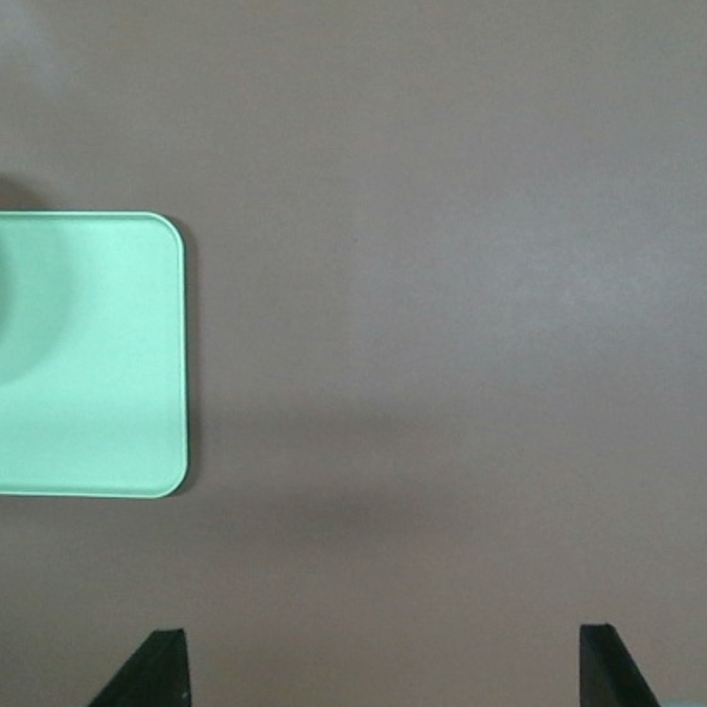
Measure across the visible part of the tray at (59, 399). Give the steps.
True size ≈ 26.8 cm
Opposite edges: (30, 212), (30, 494)
Size in the image = 494 − 212 = 282 px
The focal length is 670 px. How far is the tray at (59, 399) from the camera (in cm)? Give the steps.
Depth = focal length × true size / size in the image = 670 × 26.8 / 282 = 63.7 cm
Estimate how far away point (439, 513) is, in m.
0.628
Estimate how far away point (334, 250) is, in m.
0.610
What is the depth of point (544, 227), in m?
0.600
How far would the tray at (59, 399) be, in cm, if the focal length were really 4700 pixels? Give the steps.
Depth = focal length × true size / size in the image = 4700 × 26.8 / 282 = 446.7 cm
